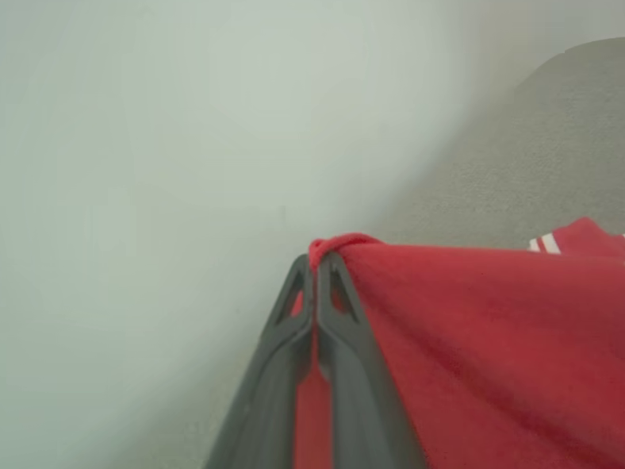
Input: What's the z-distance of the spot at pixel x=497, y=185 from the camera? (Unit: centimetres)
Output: 35.4
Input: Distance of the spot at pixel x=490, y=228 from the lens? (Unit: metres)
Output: 0.313
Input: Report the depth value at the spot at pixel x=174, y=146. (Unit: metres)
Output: 0.391
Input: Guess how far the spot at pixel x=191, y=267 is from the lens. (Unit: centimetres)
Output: 43.2
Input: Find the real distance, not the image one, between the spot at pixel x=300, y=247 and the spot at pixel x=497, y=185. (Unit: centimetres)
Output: 25.3
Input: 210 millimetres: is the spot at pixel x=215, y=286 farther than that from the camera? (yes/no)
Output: Yes
